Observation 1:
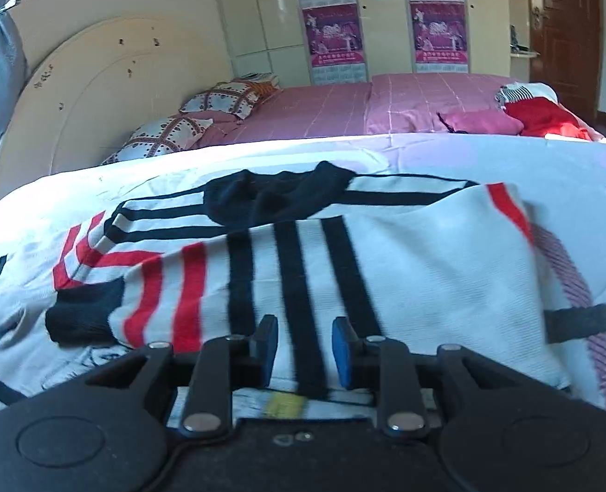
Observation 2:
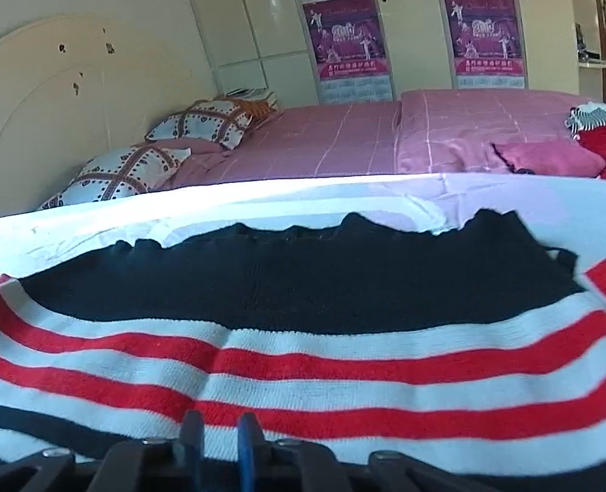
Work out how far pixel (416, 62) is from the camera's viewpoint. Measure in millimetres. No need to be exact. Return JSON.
{"result_mm": 2283}
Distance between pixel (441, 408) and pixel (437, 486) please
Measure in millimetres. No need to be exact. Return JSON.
{"result_mm": 101}
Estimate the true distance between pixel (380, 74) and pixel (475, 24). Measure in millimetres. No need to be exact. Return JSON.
{"result_mm": 622}
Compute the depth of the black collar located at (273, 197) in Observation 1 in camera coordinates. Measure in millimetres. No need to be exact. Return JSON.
{"result_mm": 340}
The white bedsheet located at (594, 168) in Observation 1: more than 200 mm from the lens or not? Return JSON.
{"result": true}
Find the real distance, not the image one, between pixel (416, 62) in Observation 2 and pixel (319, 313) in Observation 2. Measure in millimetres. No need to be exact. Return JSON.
{"result_mm": 2384}
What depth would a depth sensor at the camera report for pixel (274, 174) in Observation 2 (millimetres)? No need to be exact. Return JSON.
{"result_mm": 1323}
